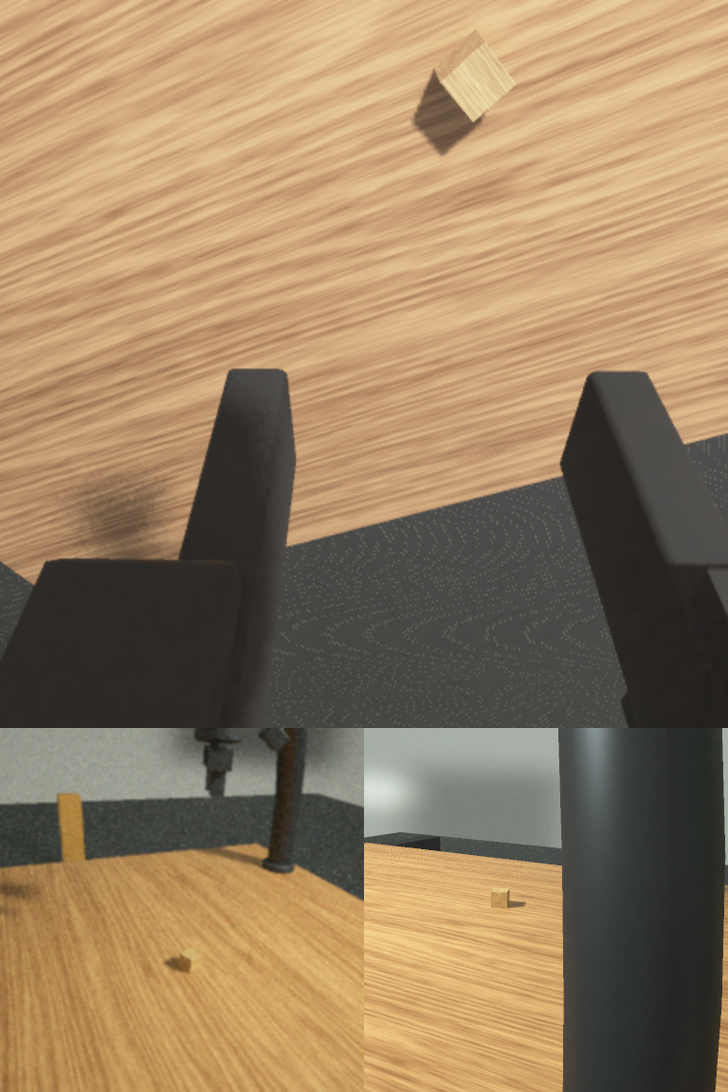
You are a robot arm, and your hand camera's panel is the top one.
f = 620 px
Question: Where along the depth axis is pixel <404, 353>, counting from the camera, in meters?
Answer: I'd estimate 0.44 m.

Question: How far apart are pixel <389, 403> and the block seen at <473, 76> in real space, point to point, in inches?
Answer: Roughly 10 in in a straight line.

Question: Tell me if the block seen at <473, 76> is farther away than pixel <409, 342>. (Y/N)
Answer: N

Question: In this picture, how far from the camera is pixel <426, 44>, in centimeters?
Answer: Its depth is about 31 cm.

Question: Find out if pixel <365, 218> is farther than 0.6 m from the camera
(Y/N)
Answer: N

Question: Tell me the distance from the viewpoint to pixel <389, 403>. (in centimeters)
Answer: Roughly 47 cm from the viewpoint.

